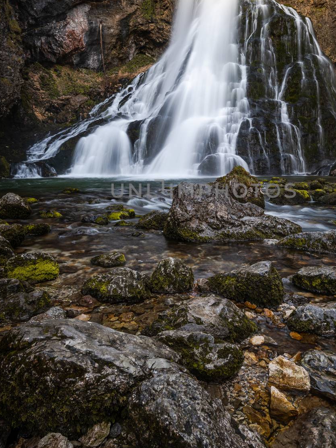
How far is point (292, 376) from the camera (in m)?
2.225
